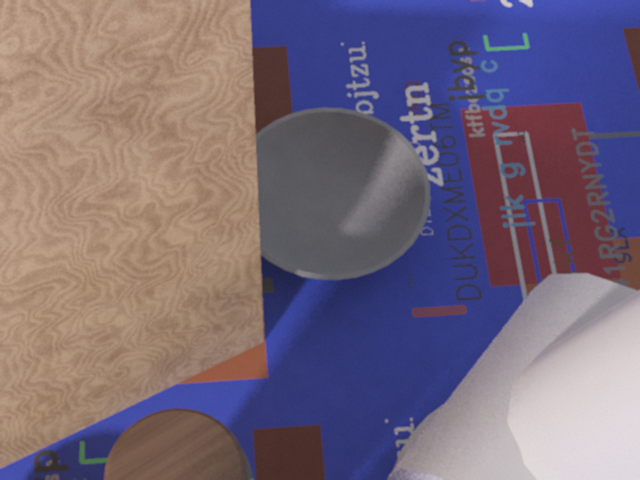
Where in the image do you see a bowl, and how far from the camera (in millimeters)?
(337, 193), 721 millimeters

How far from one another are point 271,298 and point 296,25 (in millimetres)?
201

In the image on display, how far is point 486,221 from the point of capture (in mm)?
719

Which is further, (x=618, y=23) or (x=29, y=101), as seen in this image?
(x=618, y=23)

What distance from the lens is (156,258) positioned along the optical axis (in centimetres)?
53.6

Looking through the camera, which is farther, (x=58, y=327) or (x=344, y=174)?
(x=344, y=174)

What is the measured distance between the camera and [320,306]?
2.259 feet

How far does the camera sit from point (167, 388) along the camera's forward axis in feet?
2.172

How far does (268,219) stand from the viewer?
70.7cm

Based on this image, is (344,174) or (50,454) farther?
(344,174)

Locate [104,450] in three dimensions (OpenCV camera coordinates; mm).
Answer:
(-116, 114, 644)

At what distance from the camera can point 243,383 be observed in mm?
665

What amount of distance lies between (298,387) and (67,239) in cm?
21.6

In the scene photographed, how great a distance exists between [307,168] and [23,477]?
0.804 ft

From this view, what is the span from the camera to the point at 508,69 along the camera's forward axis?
2.539 ft

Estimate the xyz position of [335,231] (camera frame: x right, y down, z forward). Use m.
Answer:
(0.009, -0.005, 0.708)

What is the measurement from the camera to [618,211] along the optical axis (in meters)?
0.724

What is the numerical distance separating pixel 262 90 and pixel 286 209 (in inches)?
3.61
